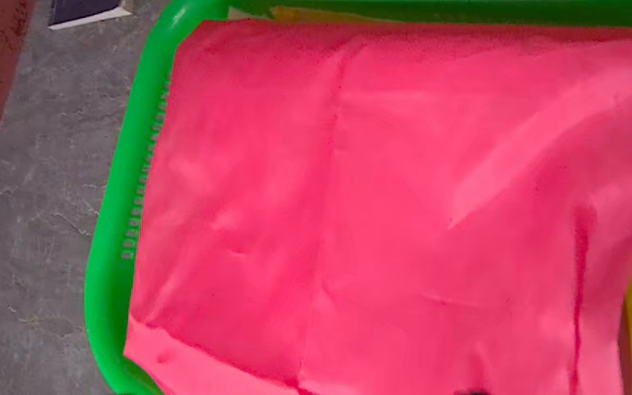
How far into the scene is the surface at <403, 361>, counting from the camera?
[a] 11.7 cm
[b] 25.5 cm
b
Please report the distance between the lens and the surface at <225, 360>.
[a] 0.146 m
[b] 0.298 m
b
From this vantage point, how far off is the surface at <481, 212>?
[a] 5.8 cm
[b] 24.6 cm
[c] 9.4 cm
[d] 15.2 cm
b
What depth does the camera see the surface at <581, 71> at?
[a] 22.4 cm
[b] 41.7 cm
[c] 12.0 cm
a
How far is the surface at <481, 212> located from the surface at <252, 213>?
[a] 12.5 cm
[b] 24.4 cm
a
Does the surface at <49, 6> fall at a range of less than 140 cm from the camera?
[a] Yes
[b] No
a
